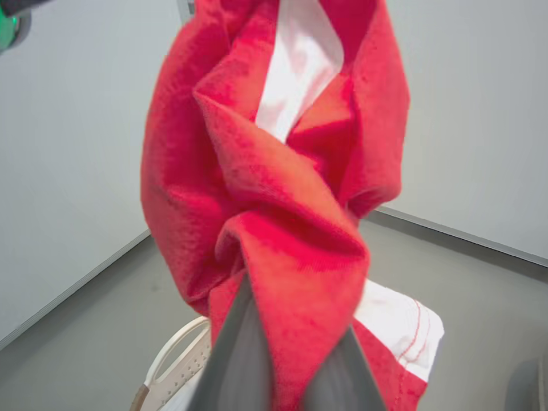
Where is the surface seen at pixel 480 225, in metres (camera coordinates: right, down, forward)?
(0.426, 0.041, 0.568)

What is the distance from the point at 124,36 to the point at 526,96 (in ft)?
2.178

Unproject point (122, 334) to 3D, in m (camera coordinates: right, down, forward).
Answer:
(-0.298, 0.254, 0.547)

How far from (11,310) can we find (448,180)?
83.4 cm

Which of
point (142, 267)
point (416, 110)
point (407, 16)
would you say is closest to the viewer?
point (407, 16)

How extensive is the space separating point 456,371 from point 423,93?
19.15 inches

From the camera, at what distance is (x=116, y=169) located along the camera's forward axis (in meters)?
0.543

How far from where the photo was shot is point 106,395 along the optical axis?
46.1 cm

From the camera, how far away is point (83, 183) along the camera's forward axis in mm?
499

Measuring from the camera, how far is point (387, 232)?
2.375ft

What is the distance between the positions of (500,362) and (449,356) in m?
0.085

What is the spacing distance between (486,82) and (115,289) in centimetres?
82.2

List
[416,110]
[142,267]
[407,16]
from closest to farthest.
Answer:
[407,16], [416,110], [142,267]

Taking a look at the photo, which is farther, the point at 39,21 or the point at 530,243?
the point at 530,243

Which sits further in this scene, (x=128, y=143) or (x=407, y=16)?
(x=128, y=143)

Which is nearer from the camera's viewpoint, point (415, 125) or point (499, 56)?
point (499, 56)

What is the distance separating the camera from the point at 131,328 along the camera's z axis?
55.5 centimetres

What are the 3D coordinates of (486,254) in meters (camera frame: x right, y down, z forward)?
(0.503, 0.116, 0.650)

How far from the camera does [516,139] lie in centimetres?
45.5

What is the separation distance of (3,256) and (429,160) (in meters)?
0.767

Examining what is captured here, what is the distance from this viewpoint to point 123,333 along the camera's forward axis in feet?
1.800

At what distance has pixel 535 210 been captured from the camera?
1.624 feet

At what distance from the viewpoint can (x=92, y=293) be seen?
24.58 inches
